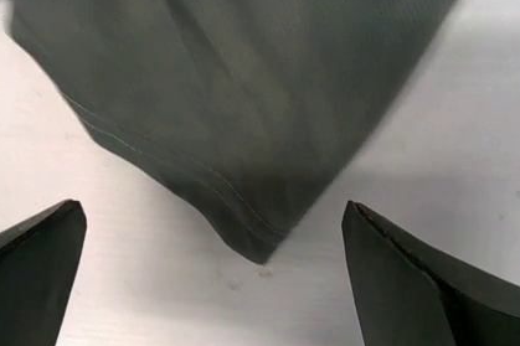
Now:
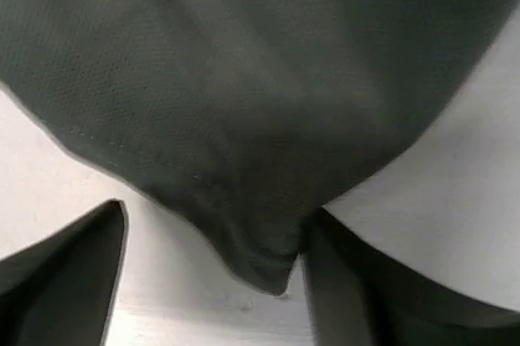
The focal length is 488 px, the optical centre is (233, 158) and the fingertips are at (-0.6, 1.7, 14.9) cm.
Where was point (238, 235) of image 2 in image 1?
[239, 210]
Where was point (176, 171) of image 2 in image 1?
[185, 160]
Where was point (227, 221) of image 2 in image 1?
[228, 200]
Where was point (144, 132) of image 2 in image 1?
[162, 125]
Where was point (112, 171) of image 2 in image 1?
[129, 158]
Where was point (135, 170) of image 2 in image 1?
[152, 156]
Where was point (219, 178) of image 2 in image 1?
[221, 167]
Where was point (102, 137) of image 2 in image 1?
[127, 125]
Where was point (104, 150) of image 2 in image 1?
[128, 137]
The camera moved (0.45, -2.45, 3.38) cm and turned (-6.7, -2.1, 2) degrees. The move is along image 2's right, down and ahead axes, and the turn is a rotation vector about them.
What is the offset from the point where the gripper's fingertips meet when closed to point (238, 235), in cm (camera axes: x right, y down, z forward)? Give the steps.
In image 1: (239, 210)
Lens distortion: small
Without the rotation = (239, 210) rotated by (6.7, 2.1, -2) degrees = (258, 152)
Disparity in y = 152 - 235 = -83 px
Pixels from centre = 152 - 158 = -6 px
Depth = (focal length · move down - pixels from centre · move ahead) / disparity = (488 · (-2.45) - (-6) · 3.38) / (-83) = (-1195.6 - (-20.28)) / (-83) = -1175.32 / (-83) = 14.2 cm
Right of the camera = (x - centre x) · depth / focal length = (238 - 233) · 14.2 / 488 = 0.1 cm
Down from the camera = (y - centre y) · depth / focal length = (235 - 158) · 14.2 / 488 = 2.2 cm
From the fingertips = (right, down, depth) - fingertips = (0.1, 2.2, 14.2) - (-0.6, 1.7, 14.9) = (0.7, 0.5, -0.7) cm
Between the fingers? yes
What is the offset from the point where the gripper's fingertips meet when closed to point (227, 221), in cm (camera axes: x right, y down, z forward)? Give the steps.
In image 1: (228, 200)
Lens distortion: small
Without the rotation = (228, 200) rotated by (6.7, 2.1, -2) degrees = (246, 143)
Disparity in y = 143 - 221 = -78 px
Pixels from centre = 143 - 158 = -15 px
Depth = (focal length · move down - pixels from centre · move ahead) / disparity = (488 · (-2.45) - (-15) · 3.38) / (-78) = (-1195.6 - (-50.7)) / (-78) = -1144.9 / (-78) = 14.7 cm
Right of the camera = (x - centre x) · depth / focal length = (227 - 233) · 14.7 / 488 = -0.2 cm
Down from the camera = (y - centre y) · depth / focal length = (221 - 158) · 14.7 / 488 = 1.9 cm
From the fingertips = (right, down, depth) - fingertips = (-0.2, 1.9, 14.7) - (-0.6, 1.7, 14.9) = (0.4, 0.2, -0.2) cm
Between the fingers? yes
